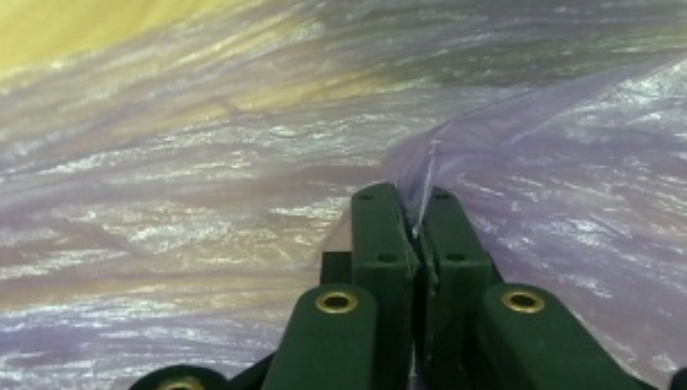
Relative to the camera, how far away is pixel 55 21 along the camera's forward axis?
0.198 metres

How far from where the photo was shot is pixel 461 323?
8.0cm

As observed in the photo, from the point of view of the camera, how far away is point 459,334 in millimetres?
80

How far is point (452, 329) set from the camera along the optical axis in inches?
3.16

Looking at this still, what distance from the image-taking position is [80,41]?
190 millimetres

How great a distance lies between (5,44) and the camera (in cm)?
19.2

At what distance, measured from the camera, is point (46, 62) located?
183 mm

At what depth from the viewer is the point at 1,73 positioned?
0.182 meters

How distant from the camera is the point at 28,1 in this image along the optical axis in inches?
8.14
